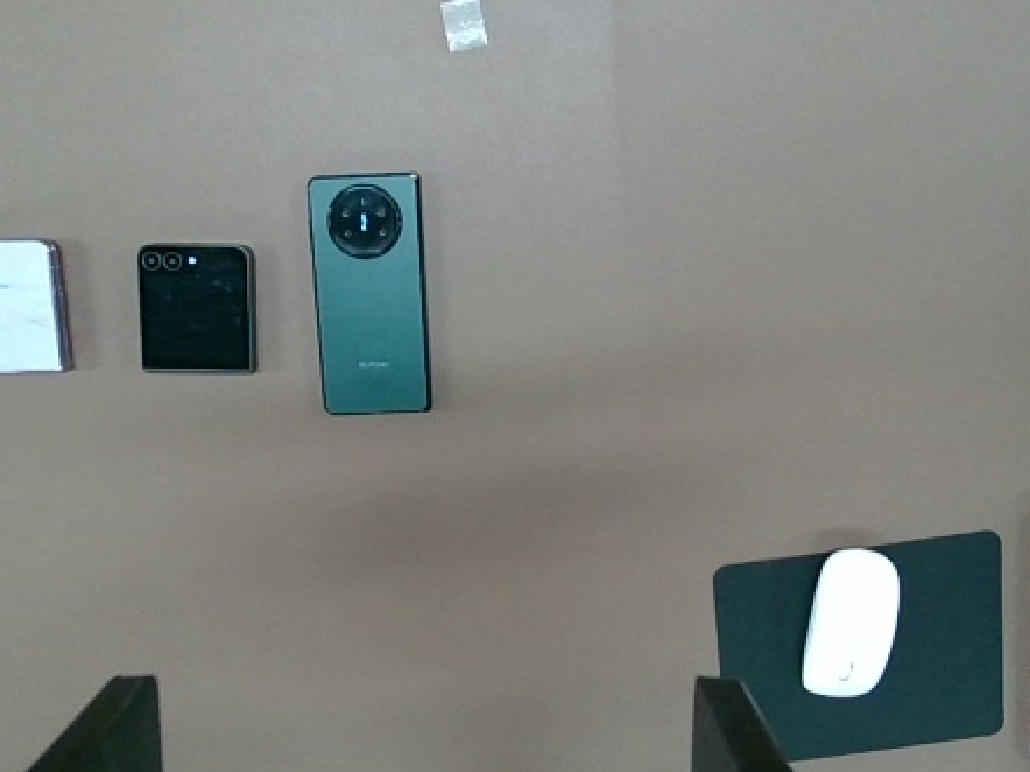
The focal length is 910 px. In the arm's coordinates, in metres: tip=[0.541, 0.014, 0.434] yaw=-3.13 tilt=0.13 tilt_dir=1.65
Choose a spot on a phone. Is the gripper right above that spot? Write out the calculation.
Phone: pixel (362, 218)
Where the gripper would land: (462, 307)
Offset right in the picture ≈ -0.061 m
Offset up in the picture ≈ 0.061 m
Picture right, in the arm's axes = (cos(yaw), sin(yaw)) = (cos(-3.13), sin(-3.13)) = (-1.000, -0.012)
Picture up, in the arm's axes = (-sin(yaw), cos(yaw)) = (0.012, -1.000)
Move = offset right × picture right + offset up × picture up = -0.061 × (-1.000, -0.012) + 0.061 × (0.012, -1.000) = (0.062, -0.060) m
Target = tip + move = (0.541, 0.014) + (0.062, -0.060) = (0.603, -0.046) m
Distance to move = √(0.062² + (-0.060)²) = 0.086 m
Lined up (within 0.02 m)? 0.086 ≥ 0.02, so no
